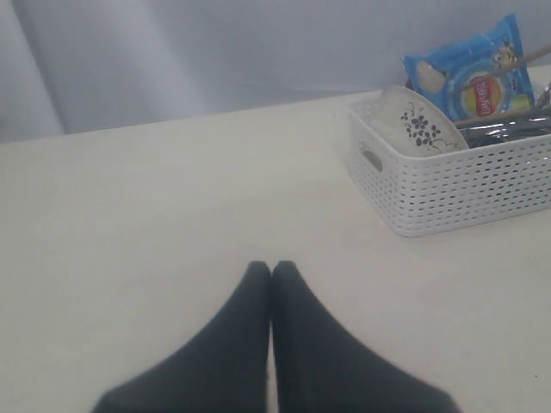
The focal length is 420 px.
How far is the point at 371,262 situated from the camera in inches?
14.74

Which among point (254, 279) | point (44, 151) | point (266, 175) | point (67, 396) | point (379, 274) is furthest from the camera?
point (44, 151)

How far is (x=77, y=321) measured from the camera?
1.158 feet

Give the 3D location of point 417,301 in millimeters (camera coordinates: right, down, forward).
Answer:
(114, 90, 337)

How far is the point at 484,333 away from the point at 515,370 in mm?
31

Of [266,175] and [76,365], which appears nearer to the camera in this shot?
[76,365]

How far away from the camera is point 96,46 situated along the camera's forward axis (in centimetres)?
63.3

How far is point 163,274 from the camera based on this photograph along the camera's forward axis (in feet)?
1.264

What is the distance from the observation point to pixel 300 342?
2.96 inches

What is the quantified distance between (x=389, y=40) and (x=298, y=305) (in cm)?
67.0

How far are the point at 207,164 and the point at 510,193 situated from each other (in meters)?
0.340

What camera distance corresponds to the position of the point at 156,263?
1.309 ft

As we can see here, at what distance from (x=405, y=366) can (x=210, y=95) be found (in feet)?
1.734

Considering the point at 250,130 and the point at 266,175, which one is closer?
the point at 266,175

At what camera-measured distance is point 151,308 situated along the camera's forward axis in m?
0.355

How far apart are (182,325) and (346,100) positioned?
0.475 meters

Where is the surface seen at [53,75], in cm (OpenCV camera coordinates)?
(-33.2, -16.9, 64.6)

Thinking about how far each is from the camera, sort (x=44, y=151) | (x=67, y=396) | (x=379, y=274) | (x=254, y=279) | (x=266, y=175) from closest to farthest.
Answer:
(x=254, y=279)
(x=67, y=396)
(x=379, y=274)
(x=266, y=175)
(x=44, y=151)

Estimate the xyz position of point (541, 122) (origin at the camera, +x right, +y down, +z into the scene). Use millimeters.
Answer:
(260, -63, 416)

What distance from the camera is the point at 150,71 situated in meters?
0.667

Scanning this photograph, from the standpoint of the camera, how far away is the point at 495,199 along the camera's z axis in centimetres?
38.8

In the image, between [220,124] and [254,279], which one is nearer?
[254,279]

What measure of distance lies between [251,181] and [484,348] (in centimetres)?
29.2
